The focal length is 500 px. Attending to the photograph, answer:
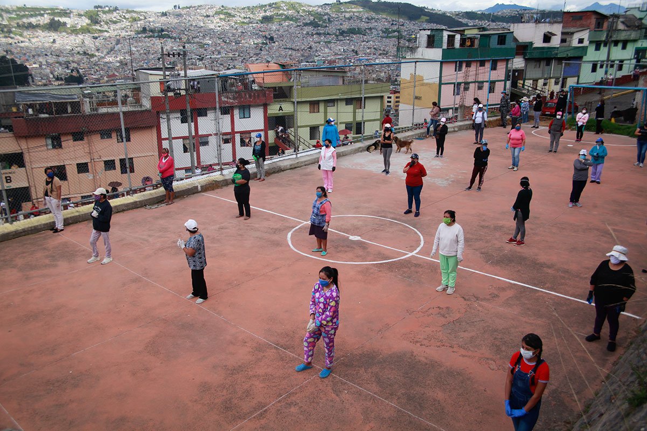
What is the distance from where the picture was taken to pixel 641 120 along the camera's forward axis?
81.0ft

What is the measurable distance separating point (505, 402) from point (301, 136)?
46.6 metres

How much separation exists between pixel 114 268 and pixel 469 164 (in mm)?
13850

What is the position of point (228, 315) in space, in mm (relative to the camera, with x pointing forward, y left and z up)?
(9110, 1747, -1841)

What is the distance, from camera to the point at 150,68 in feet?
162

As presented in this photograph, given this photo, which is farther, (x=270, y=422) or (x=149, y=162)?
(x=149, y=162)

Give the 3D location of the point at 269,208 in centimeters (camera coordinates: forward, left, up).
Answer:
(1496, 162, 21)

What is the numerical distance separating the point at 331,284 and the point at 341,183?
1068 centimetres

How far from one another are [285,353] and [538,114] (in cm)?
2314

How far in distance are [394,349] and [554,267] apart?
4.92 meters

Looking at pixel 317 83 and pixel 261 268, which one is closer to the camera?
pixel 261 268

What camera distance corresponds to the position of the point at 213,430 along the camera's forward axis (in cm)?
632

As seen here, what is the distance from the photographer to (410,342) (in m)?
8.17

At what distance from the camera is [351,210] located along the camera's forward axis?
14609 mm

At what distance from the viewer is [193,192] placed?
16468 millimetres

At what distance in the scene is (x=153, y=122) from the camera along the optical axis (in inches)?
1166

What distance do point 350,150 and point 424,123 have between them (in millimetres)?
6311

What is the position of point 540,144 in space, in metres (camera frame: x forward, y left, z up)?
(23.22, -10.13, 3.33)

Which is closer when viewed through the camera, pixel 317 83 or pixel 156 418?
pixel 156 418

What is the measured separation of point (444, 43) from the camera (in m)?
54.2

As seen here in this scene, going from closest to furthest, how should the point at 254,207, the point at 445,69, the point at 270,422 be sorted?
the point at 270,422, the point at 254,207, the point at 445,69

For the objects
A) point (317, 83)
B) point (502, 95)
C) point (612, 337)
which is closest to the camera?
point (612, 337)

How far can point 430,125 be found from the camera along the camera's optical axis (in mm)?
24404
